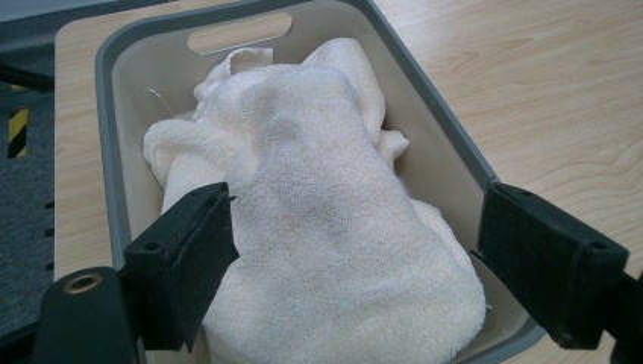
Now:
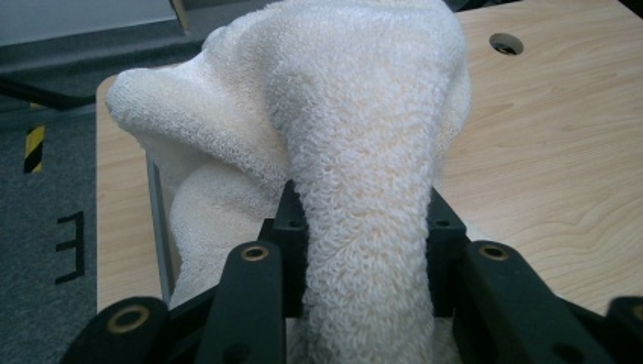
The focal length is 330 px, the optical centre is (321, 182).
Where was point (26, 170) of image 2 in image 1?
[10, 155]
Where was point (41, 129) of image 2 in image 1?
[24, 112]
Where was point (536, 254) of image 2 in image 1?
[567, 197]
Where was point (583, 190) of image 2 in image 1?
[617, 127]
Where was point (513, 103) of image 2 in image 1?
[531, 37]
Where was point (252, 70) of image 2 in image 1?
moved
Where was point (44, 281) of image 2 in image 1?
[34, 268]
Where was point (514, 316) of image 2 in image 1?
on the gripper
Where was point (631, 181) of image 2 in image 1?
out of view
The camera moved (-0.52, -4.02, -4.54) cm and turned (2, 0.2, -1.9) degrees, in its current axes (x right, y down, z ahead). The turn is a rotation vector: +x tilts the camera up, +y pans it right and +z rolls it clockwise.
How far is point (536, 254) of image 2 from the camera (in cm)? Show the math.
In image 1: (567, 197)
Lens distortion: small
Without the rotation = (567, 197) rotated by (-2, -0.2, 1.9) degrees = (565, 217)
Parallax in y = 217 − 254 = -37 px
Pixels from centre = 217 − 182 = 35 px
Depth = (focal length × move down − pixels from centre × move ahead) / parallax = (330 × (-4.02) − 35 × (-4.54)) / (-37) = (-1326.6 − (-158.9)) / (-37) = -1167.7 / (-37) = 31.6 cm
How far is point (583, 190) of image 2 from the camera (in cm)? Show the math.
In image 1: (617, 127)
Lens distortion: small
Without the rotation = (617, 127) rotated by (-2, -0.2, 1.9) degrees = (615, 149)
Parallax in y = 149 − 190 = -41 px
Pixels from centre = 149 − 182 = -33 px
Depth = (focal length × move down − pixels from centre × move ahead) / parallax = (330 × (-4.02) − (-33) × (-4.54)) / (-41) = (-1326.6 − 149.82) / (-41) = -1476.42 / (-41) = 36.0 cm
